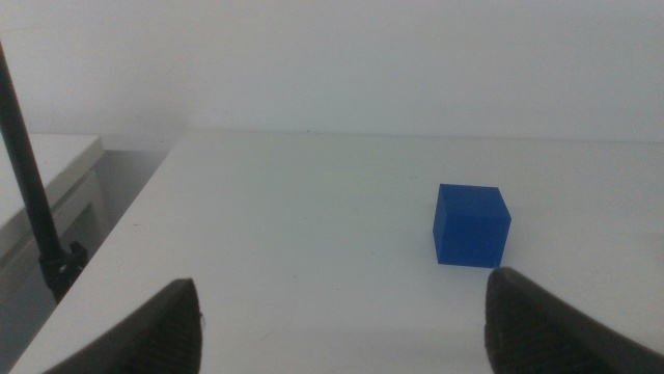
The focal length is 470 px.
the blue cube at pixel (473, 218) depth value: 36.4 centimetres
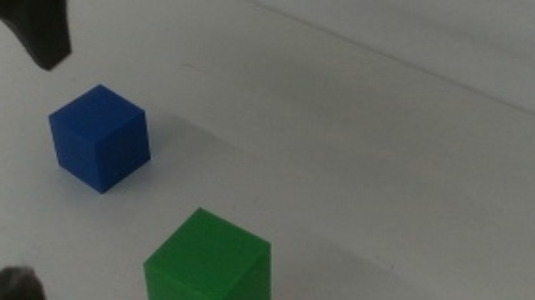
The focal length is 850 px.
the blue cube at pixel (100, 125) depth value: 61.0 centimetres
